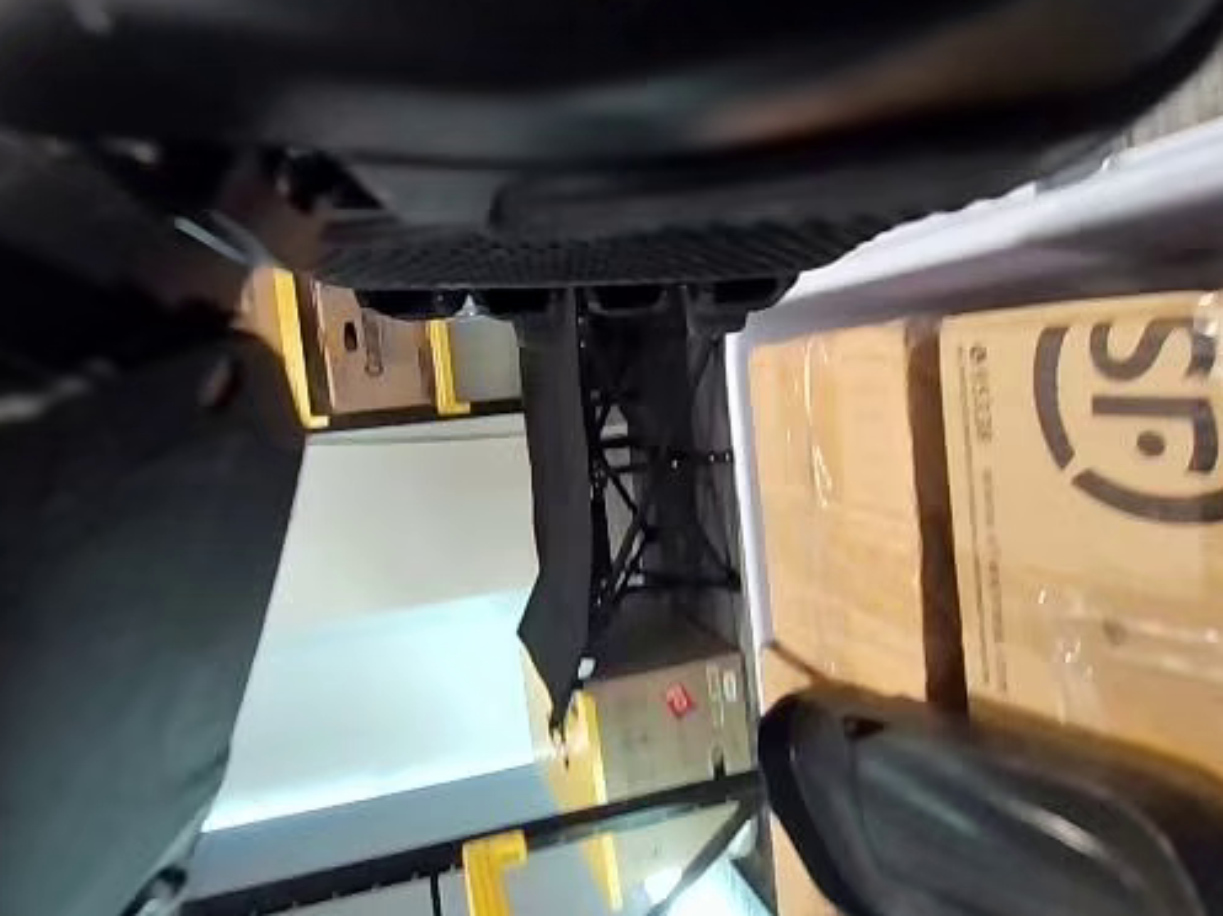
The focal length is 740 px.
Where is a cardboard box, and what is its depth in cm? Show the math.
Location: (1111, 422)
Opposite edges: (1109, 301), (1109, 732)
Span in the image = 732 − 301 = 431 px
Physical span ≈ 16.1 cm
Depth = focal length × physical span ÷ span in the image = 740 × 16.1 ÷ 431 = 27.6 cm
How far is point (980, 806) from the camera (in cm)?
32.0
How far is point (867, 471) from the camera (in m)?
0.406
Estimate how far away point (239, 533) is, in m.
0.071
